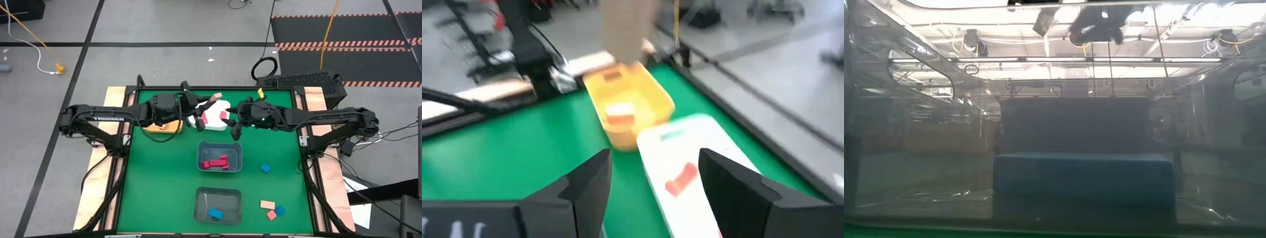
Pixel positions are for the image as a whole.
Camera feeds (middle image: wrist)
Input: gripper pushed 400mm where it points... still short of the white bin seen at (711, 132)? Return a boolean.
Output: False
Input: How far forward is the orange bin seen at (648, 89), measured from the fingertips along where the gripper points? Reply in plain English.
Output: Around 373mm to go.
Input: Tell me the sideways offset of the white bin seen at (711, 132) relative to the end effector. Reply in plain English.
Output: Estimate: 120mm to the right.
